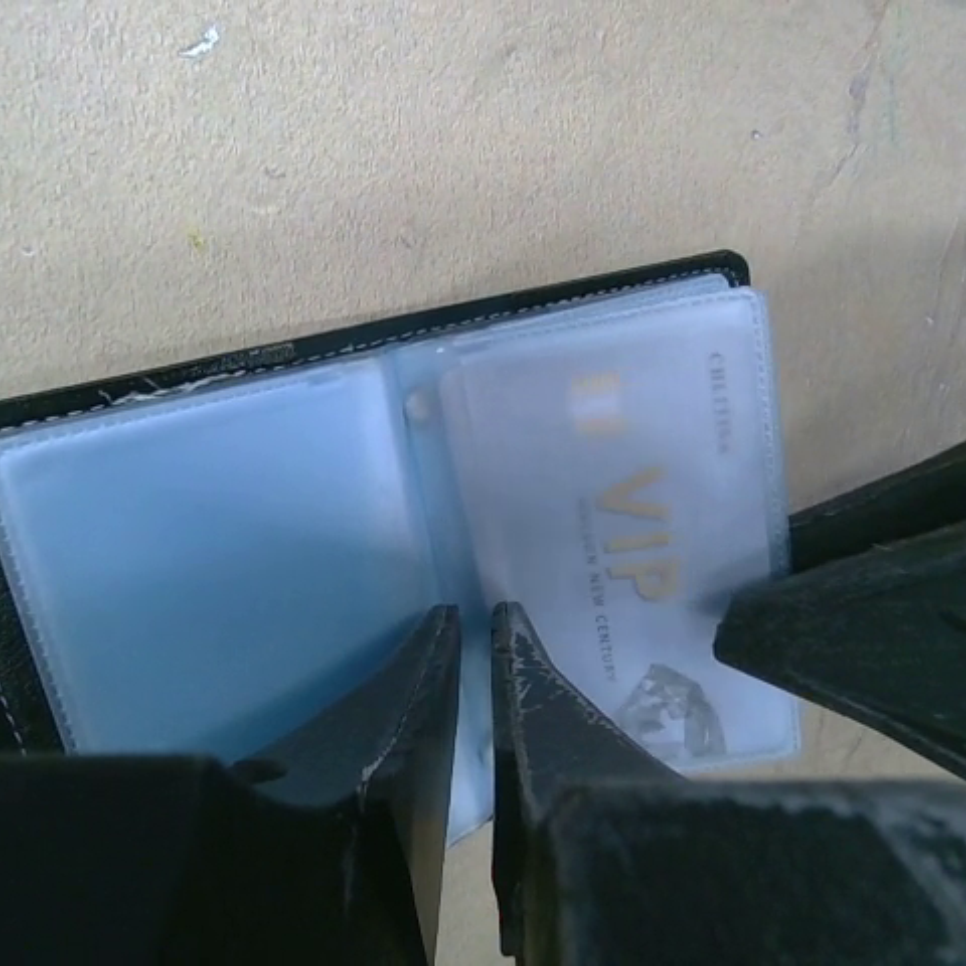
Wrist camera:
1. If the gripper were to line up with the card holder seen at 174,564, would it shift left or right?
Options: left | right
left
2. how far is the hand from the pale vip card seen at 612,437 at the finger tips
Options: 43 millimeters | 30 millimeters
43 millimeters
